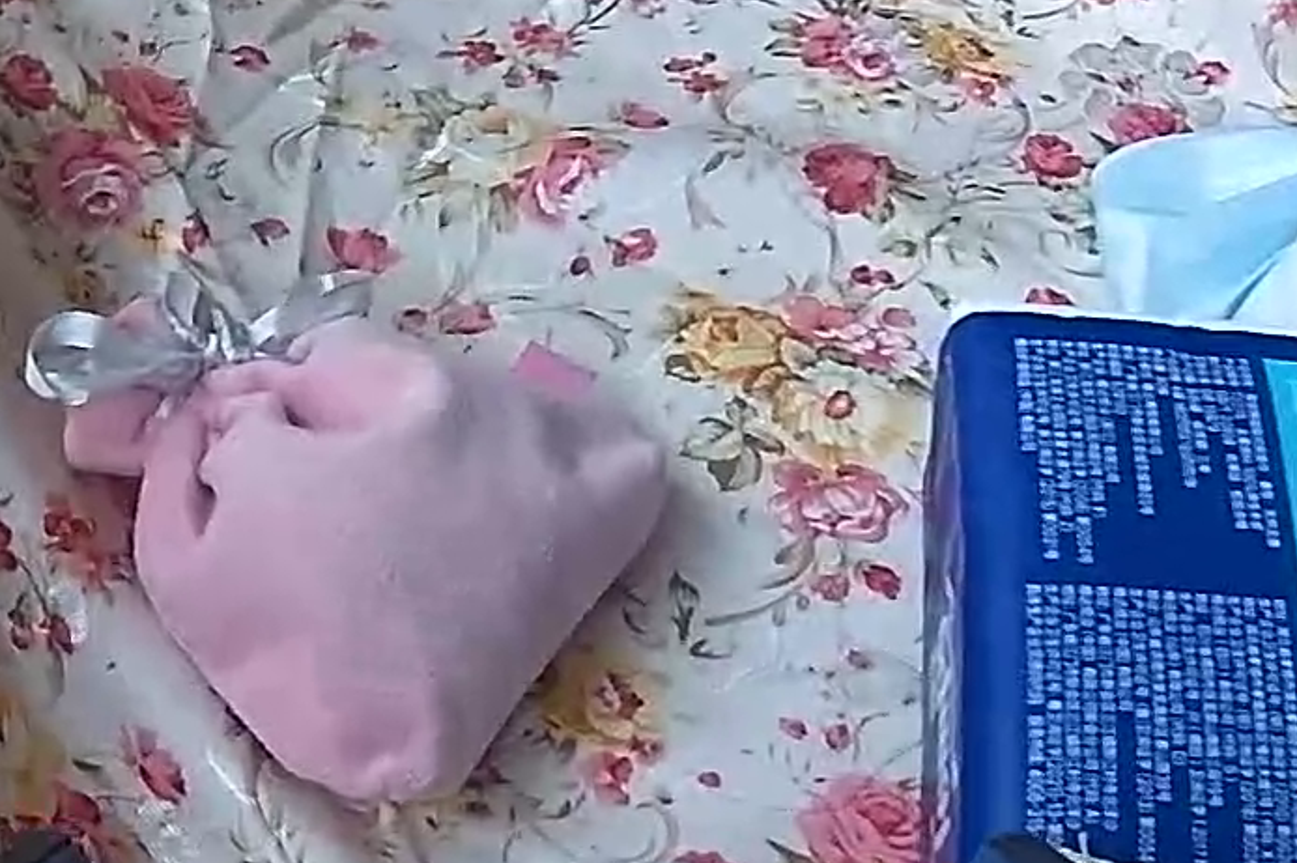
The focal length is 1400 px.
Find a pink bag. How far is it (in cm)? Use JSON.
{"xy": [384, 525], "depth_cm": 22.1}
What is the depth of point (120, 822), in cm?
23.3
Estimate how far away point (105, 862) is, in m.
0.229
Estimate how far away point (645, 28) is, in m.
0.343
